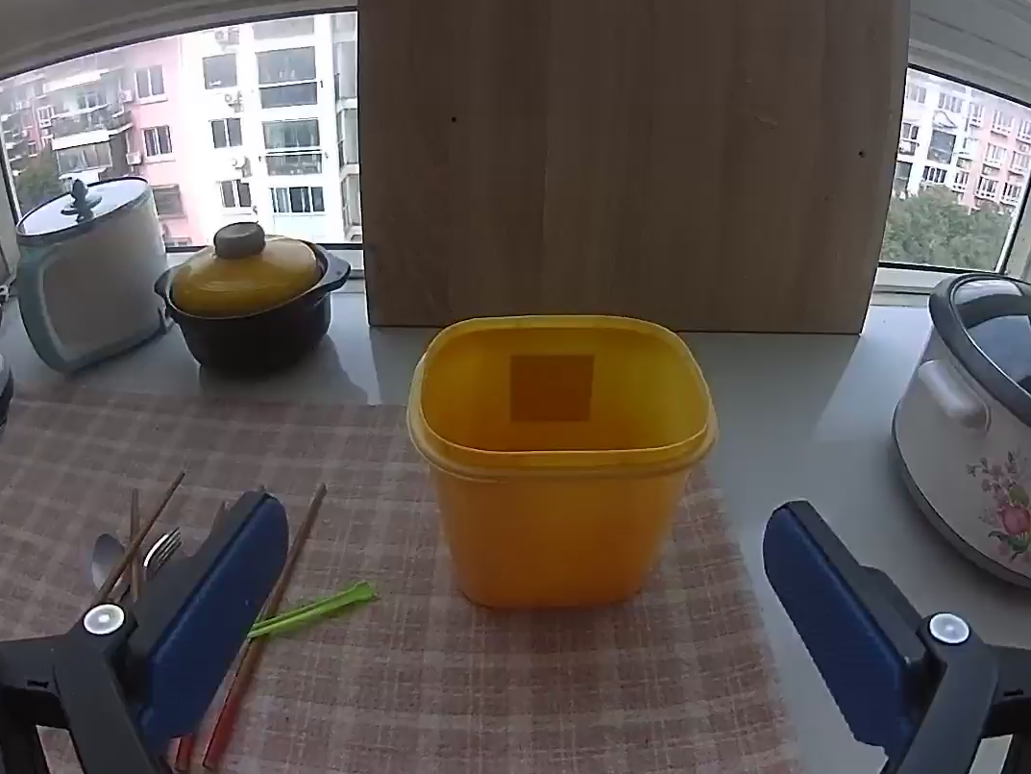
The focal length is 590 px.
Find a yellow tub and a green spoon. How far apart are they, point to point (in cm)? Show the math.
Yellow tub: at (565, 457), depth ~ 24.2 cm
Green spoon: at (315, 612), depth ~ 30.8 cm
Difference in the image plane ~ 18.4 cm
Depth difference = 30.8 - 24.2 = 6.6 cm
Straight-line distance = sqrt(difference in the image plane**2 + depth difference**2) = sqrt(18.4**2 + 6.6**2) = 19.5 cm
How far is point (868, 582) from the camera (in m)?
0.078
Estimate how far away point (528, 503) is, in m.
0.256
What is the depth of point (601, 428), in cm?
37.0
